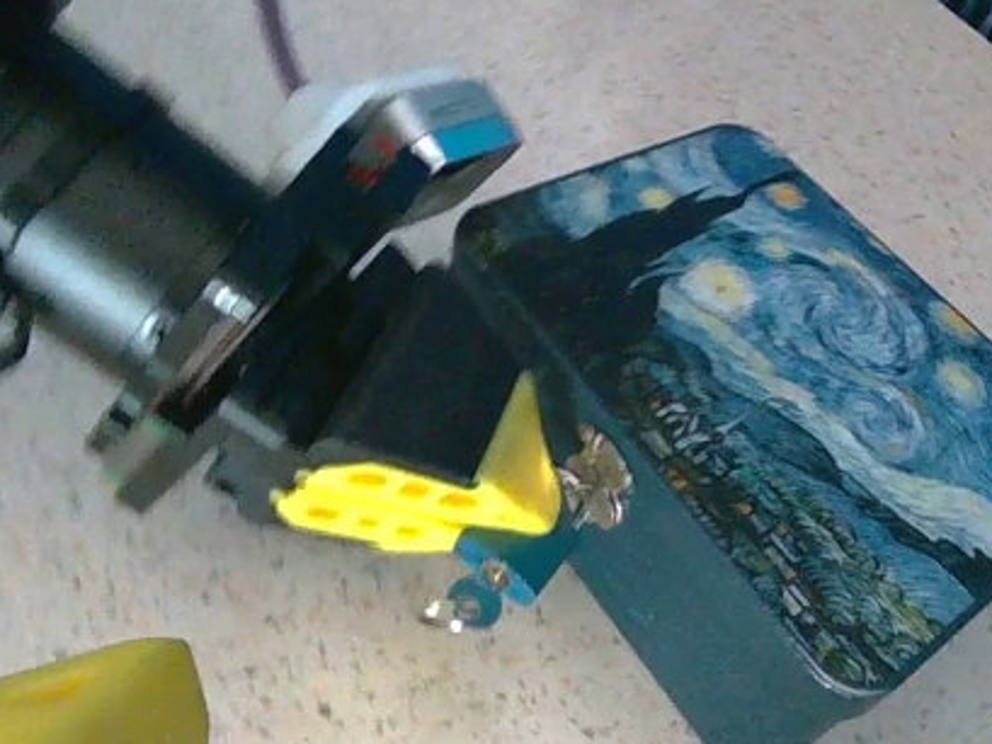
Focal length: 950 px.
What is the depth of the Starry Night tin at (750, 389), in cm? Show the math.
Real size ≈ 17.2 cm
Edge pixels: (588, 170), (939, 643)
Size in pixels = √((939 - 588)² + (643 - 170)²) = 589 px
Distance = focal length × real size / size in pixels = 950 × 17.2 / 589 = 27.7 cm
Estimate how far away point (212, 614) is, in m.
0.266
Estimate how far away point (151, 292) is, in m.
0.192
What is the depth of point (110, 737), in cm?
7.9
